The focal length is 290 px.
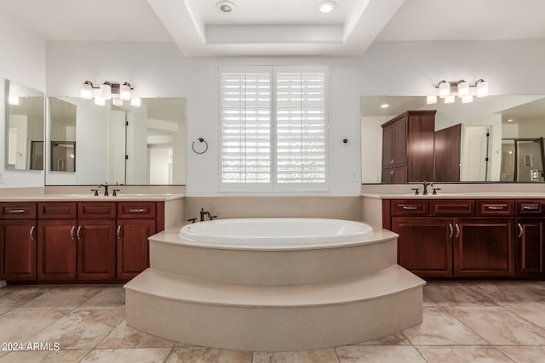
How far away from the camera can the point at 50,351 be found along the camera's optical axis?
1.75 m

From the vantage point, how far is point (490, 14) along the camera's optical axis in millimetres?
2846

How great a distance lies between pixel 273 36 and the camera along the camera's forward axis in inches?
118

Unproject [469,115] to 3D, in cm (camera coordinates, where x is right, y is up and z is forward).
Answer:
(234, 79, 339)

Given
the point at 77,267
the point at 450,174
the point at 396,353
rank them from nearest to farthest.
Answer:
the point at 396,353
the point at 77,267
the point at 450,174

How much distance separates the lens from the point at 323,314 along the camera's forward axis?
176 centimetres

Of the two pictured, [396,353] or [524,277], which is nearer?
[396,353]

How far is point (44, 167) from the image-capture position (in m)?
3.32

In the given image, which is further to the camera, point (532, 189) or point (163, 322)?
point (532, 189)

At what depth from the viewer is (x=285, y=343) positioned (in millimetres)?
1737

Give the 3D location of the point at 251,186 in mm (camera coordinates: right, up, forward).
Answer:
(-244, -60, 3338)

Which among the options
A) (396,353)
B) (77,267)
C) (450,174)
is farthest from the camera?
(450,174)

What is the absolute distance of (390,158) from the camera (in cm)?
335

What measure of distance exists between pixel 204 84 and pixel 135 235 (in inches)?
72.4

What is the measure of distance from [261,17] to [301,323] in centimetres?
276

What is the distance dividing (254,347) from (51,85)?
3654 mm

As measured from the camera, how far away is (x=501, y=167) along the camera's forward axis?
3377 millimetres

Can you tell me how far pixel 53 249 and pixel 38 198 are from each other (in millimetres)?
509

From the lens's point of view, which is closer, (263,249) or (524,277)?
(263,249)

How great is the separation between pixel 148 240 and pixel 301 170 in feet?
5.84

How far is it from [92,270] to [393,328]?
2.69 meters

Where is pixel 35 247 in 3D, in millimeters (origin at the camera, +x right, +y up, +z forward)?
(-2272, -636, 2736)

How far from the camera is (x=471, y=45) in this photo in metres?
3.37
